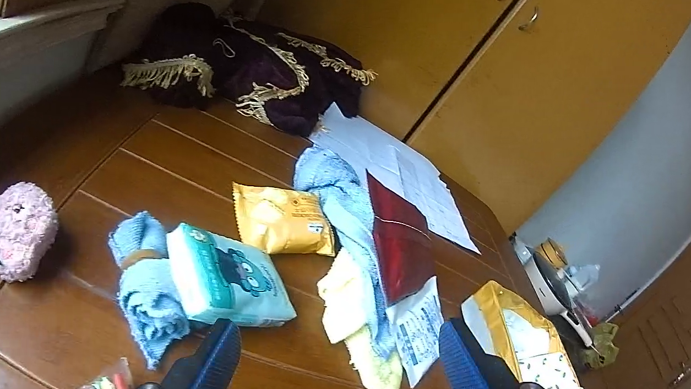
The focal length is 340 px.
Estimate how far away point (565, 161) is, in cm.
70.9
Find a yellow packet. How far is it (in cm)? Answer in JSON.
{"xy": [274, 219], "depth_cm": 24.8}
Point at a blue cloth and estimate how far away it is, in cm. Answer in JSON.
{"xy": [323, 174], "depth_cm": 30.1}
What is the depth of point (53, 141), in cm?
19.1
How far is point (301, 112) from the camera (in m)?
0.418
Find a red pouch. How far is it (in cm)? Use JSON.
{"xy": [406, 261], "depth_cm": 23.6}
